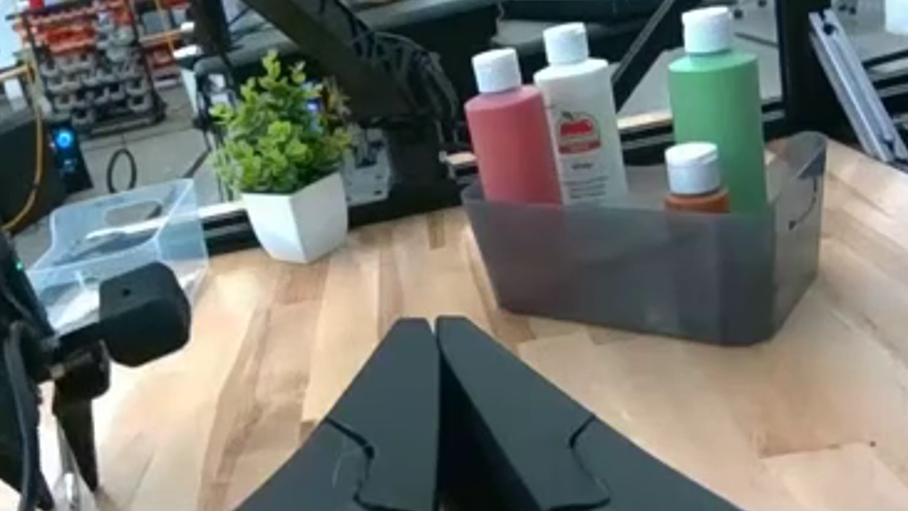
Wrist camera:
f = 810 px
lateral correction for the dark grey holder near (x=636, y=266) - right by 14.6 cm
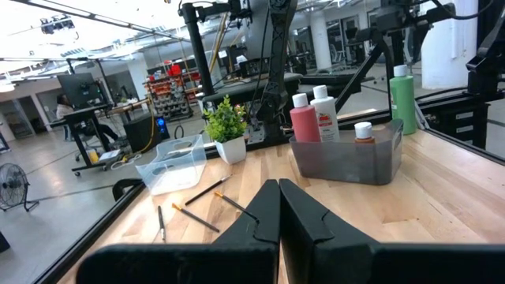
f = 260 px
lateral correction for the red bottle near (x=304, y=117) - right by 8.5 cm
